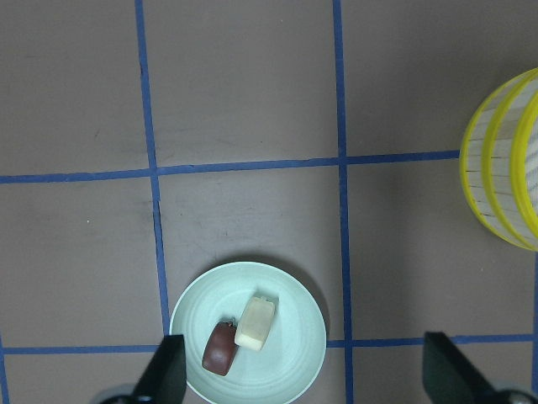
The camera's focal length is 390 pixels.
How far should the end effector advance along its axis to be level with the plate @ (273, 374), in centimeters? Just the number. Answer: 33.7
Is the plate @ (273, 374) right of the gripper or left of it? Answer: left
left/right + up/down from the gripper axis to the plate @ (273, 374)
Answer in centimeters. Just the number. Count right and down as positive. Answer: (-1.2, 20.9)
